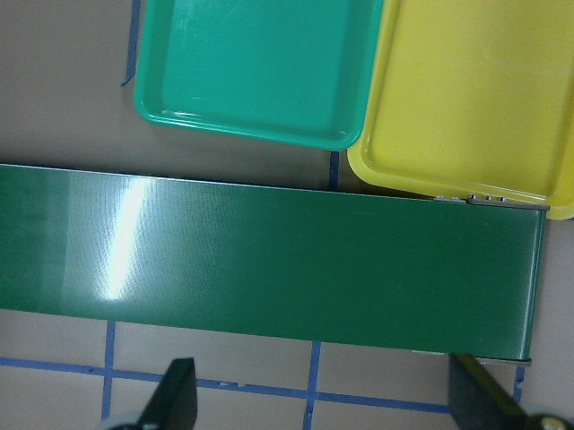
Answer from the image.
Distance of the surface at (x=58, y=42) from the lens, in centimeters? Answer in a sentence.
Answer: It's about 47.8 centimetres away.
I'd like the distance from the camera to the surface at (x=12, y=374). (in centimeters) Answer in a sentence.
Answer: The camera is 50.8 centimetres from the surface at (x=12, y=374).
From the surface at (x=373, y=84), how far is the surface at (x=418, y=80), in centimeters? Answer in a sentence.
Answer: They're about 5.6 centimetres apart.
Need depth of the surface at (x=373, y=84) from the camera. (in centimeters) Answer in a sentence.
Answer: I'd estimate 44.5 centimetres.
